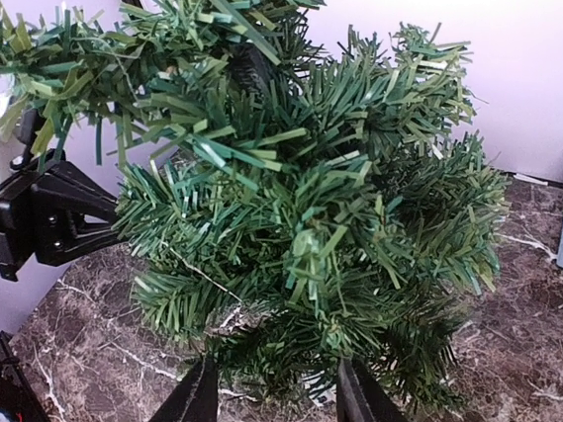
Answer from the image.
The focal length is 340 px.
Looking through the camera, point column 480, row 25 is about 37 centimeters away.
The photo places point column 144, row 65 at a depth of 8 centimeters.
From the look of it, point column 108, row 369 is 44 centimeters from the camera.
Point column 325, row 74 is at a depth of 12 centimeters.
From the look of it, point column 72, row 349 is 47 centimeters from the camera.
